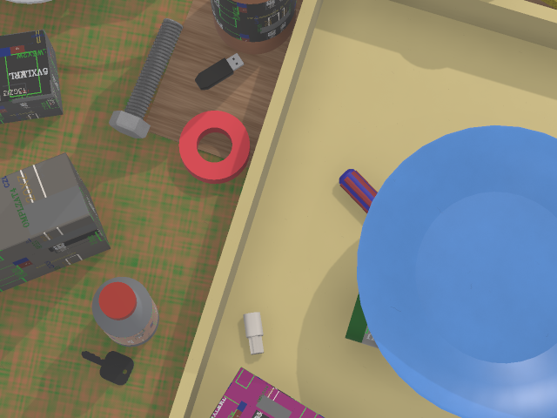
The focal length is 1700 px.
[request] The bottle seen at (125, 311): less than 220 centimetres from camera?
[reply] Yes
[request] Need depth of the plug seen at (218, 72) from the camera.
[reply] Around 154 centimetres
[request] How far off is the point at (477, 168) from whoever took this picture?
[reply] Around 145 centimetres
